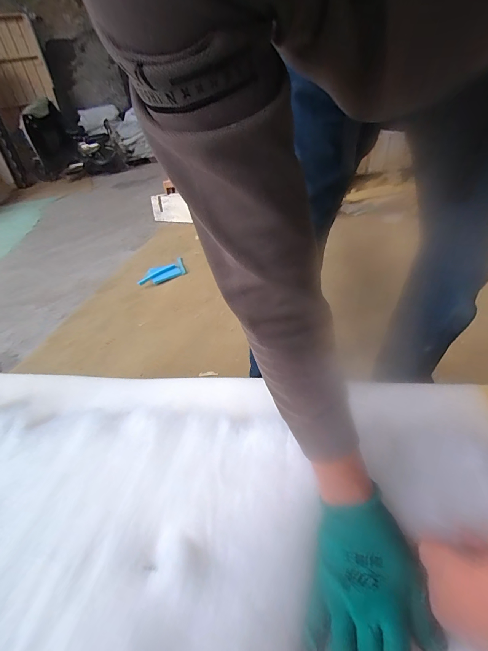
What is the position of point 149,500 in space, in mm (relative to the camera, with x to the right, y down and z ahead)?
(-130, 240, 405)

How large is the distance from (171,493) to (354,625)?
25.1cm

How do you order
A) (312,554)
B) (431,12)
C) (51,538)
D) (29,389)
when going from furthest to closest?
(29,389) > (51,538) > (312,554) > (431,12)

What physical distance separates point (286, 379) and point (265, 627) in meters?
0.258

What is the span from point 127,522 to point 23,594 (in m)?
0.122

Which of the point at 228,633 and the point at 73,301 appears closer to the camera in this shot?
the point at 228,633

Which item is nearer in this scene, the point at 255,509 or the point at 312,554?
the point at 312,554

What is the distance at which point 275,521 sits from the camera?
14.67 inches

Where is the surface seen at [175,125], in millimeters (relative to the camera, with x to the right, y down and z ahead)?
(-43, -125, 184)

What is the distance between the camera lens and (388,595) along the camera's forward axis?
0.289 metres

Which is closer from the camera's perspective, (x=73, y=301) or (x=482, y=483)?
(x=482, y=483)

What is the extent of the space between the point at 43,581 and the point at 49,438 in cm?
20.6

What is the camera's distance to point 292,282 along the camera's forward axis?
0.248 m

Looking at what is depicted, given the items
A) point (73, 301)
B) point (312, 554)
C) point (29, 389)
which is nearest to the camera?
point (312, 554)

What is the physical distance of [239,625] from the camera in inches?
11.98

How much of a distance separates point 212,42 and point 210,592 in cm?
47.4

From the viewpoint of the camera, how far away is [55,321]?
1481 mm

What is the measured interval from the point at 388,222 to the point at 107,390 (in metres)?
0.759

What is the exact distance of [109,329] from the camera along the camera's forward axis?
1.389 m

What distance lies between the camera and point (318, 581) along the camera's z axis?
31.9cm

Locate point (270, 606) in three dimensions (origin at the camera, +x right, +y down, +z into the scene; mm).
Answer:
(28, 300, 314)

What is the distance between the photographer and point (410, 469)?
0.388m

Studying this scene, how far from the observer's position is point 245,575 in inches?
13.22
